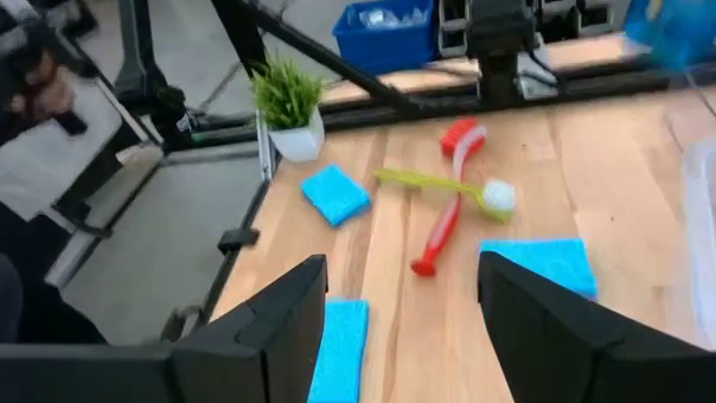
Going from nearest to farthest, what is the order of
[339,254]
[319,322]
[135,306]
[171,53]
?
[319,322], [339,254], [135,306], [171,53]

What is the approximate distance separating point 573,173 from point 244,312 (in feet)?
1.622

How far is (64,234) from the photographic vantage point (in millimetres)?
2091

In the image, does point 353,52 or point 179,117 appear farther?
point 353,52

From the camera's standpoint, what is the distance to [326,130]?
2.219ft

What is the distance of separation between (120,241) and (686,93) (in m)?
2.349

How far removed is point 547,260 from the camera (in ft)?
1.250

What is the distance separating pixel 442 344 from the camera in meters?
0.367

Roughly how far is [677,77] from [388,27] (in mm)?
1741

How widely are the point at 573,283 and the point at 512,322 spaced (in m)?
0.324

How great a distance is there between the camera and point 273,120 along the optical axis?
0.573 metres

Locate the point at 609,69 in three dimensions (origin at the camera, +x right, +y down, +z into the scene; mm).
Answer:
(376, -197, 565)

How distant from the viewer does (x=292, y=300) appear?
0.244 ft

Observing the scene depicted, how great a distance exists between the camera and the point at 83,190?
224.9cm

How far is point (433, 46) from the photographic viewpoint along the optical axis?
2138mm

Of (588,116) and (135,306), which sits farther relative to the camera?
(135,306)

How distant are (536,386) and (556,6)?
231.0 centimetres

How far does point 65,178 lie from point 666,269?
2.618m

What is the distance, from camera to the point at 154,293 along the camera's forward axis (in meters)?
1.709

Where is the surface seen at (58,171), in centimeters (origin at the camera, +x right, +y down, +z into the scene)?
(-163.9, -16.5, 209.2)

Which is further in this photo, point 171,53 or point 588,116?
point 171,53

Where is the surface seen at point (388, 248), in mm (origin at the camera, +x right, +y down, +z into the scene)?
(37, 57, 466)

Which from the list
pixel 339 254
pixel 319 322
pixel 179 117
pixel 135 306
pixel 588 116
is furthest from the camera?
pixel 135 306
